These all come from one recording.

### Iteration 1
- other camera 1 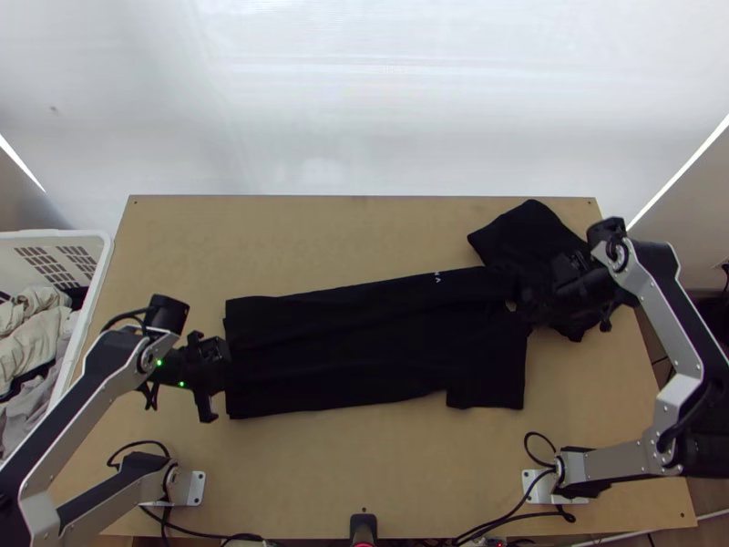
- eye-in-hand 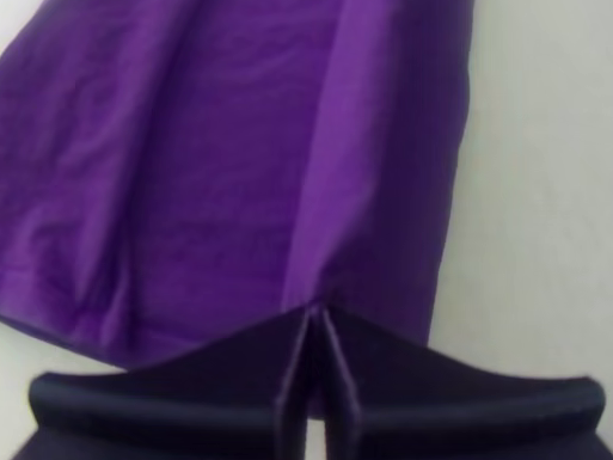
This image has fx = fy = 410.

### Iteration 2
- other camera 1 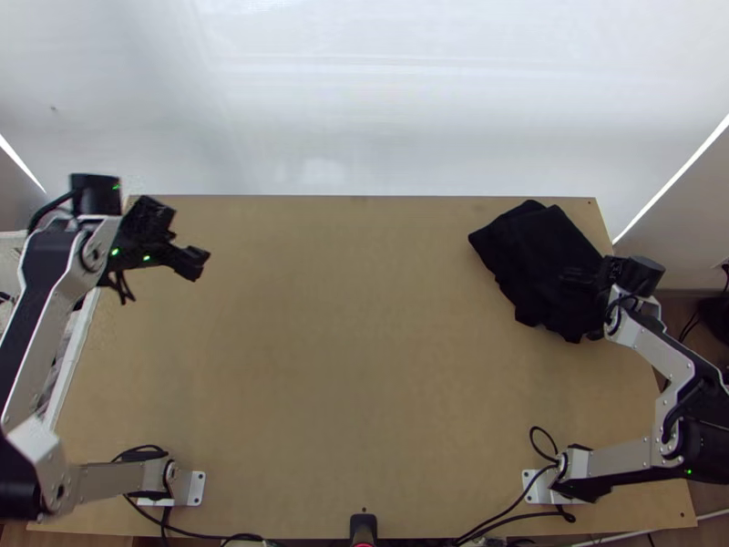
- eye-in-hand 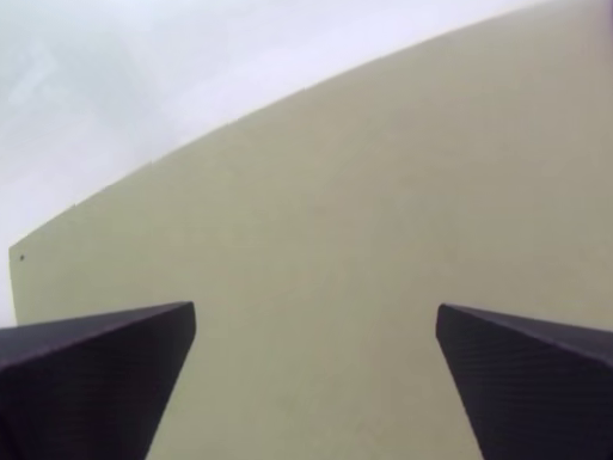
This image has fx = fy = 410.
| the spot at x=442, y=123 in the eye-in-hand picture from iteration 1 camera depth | 0.184m |
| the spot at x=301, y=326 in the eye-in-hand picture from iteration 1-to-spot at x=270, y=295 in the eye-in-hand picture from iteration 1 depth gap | 0.088m |
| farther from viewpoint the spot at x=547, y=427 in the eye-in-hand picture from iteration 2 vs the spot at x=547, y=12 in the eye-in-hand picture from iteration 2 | the spot at x=547, y=12 in the eye-in-hand picture from iteration 2 |
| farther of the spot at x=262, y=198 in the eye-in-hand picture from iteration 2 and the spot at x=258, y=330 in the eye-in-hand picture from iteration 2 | the spot at x=262, y=198 in the eye-in-hand picture from iteration 2 |
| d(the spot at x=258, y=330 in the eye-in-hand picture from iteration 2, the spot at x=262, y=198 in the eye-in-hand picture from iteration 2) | 0.129m |
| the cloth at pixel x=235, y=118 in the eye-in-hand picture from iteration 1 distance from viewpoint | 0.189m |
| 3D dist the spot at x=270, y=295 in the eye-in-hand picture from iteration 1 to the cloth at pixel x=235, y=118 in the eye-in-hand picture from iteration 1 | 0.084m |
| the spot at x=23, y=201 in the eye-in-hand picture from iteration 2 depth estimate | 0.527m |
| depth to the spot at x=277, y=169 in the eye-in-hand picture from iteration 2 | 0.411m |
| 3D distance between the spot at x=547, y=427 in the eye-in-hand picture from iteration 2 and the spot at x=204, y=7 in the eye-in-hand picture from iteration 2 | 0.522m |
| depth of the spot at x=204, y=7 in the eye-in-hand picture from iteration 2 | 0.444m |
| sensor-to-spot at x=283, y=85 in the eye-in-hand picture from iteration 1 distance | 0.196m |
